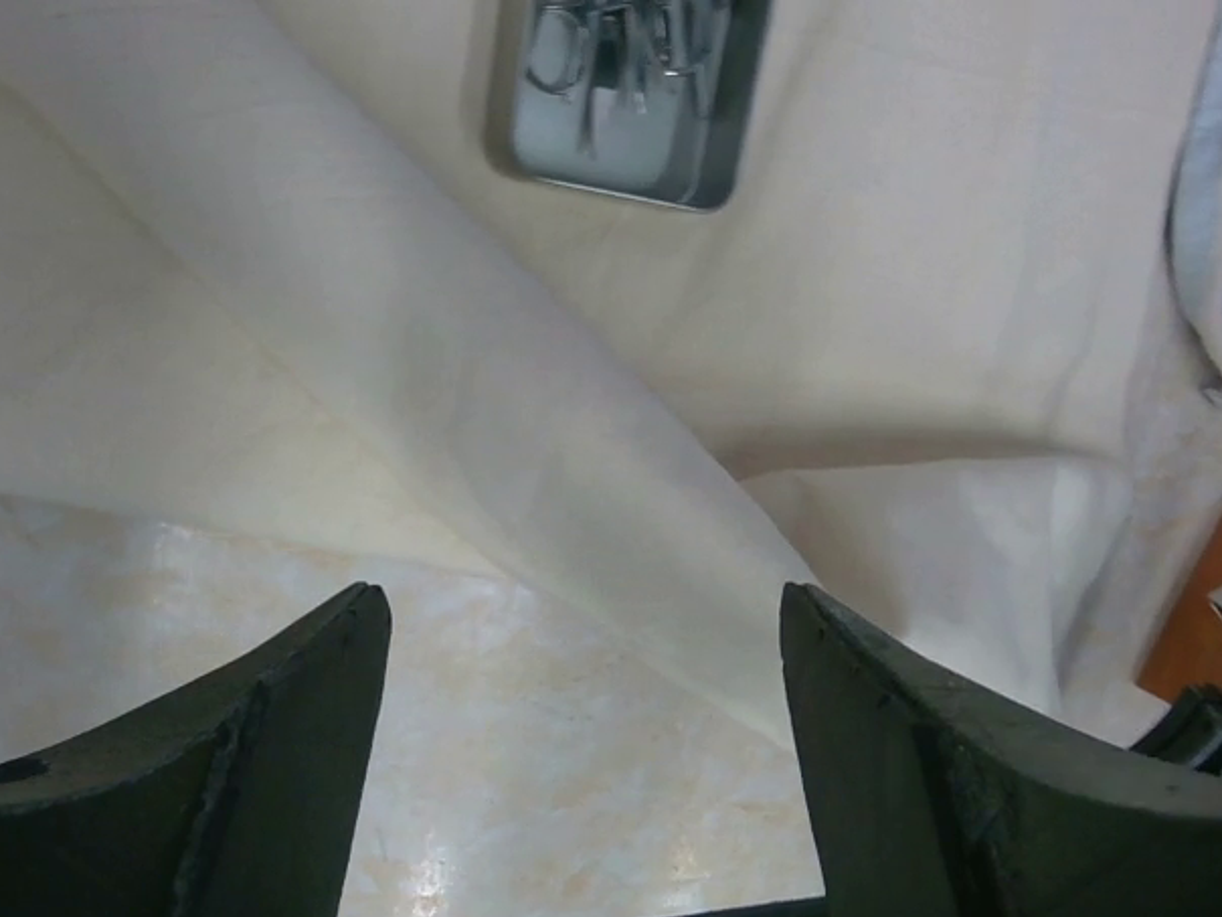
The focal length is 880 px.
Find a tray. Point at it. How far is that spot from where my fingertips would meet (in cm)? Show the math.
Where the fingertips would meet: pixel (580, 600), depth: about 14.9 cm
Tray: pixel (628, 104), depth: about 31.5 cm
Ahead = object depth - fingertip depth = 31.5 - 14.9 = 16.6 cm
Right of the fingertips: about 1.7 cm
Down from the fingertips: about -15.7 cm
Straight-line distance = sqrt(ahead^2 + right^2 + down^2) = sqrt(16.6^2 + 1.7^2 + (-15.7)^2) = 22.9 cm
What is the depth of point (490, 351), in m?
0.25
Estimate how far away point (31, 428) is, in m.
0.27
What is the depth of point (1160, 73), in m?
0.42
